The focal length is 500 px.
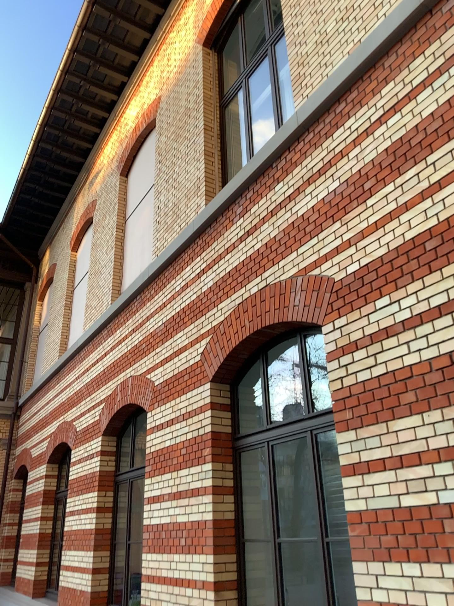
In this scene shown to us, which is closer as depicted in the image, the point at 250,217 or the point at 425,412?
the point at 425,412

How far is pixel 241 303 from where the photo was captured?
16.0ft

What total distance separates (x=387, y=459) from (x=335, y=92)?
2937 millimetres

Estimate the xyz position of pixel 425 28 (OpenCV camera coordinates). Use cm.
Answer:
(136, -183, 342)

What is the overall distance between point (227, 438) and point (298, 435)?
3.28ft

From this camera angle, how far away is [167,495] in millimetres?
4926

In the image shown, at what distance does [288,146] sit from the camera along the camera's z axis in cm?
461

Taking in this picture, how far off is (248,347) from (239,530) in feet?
5.49

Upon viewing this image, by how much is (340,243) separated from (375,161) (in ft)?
2.11

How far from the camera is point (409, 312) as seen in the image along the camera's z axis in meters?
3.11

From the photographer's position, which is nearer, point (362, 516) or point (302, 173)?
point (362, 516)

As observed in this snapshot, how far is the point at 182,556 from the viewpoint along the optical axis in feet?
15.2

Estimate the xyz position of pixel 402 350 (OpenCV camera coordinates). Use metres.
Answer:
(1.09, 0.33, 3.09)

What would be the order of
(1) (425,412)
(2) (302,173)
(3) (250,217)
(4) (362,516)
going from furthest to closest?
1. (3) (250,217)
2. (2) (302,173)
3. (4) (362,516)
4. (1) (425,412)

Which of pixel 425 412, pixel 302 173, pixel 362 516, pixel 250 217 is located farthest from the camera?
pixel 250 217

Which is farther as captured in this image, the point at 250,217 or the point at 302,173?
the point at 250,217

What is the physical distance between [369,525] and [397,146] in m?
2.48

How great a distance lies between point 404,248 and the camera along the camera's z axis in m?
3.25

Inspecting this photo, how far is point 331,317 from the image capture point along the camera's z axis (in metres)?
3.74

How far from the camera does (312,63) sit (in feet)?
15.1

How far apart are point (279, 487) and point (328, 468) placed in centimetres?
61

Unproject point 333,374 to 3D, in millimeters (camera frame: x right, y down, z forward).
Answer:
(776, 558, 3621)

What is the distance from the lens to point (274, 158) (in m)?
4.79
